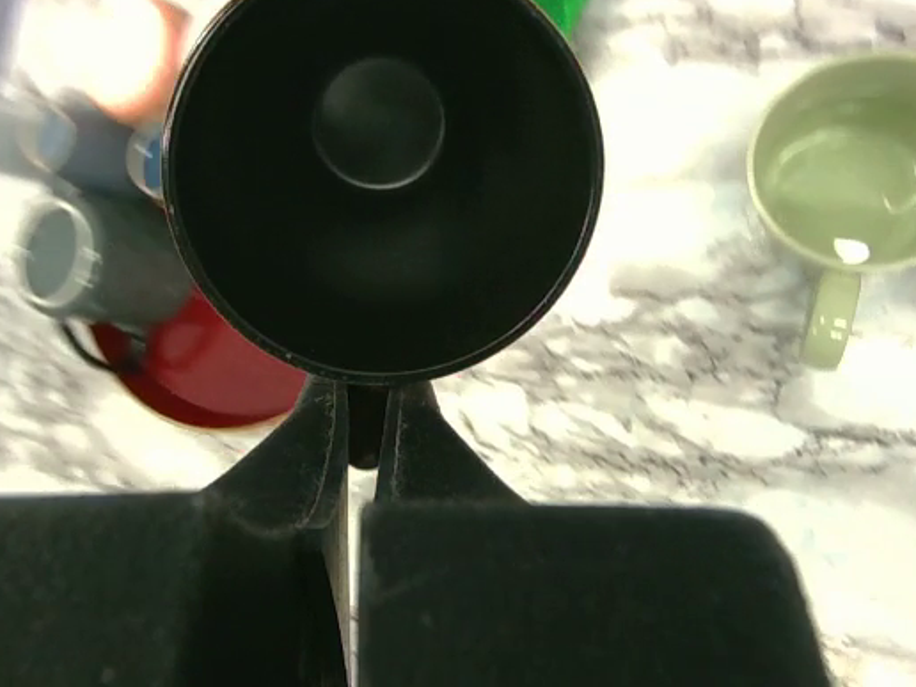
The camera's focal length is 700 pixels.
The true length of the handle seen at (837,288), not its pixel size, is 0.039 m.
As the crow flies, the green mug seen at (860,150) to the handle seen at (837,288) is 0.109 m.
Between the handle seen at (837,288) and the green mug seen at (860,150), the one more in the foreground is the handle.
